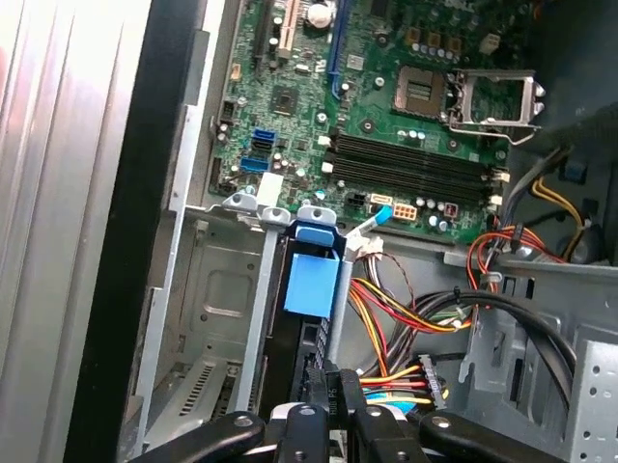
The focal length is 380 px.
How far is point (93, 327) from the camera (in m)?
0.146
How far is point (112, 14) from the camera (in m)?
0.317
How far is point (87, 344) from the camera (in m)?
0.146
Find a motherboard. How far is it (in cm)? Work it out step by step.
Position in the image: (370, 105)
Endpoints: (226, 94), (534, 126)
Span in pixels = sqrt((534 - 226)^2 + (126 - 94)^2) = 310 px
Physical span: about 24.9 cm
Depth = focal length * physical span / span in pixels = 380 * 24.9 / 310 = 30.5 cm
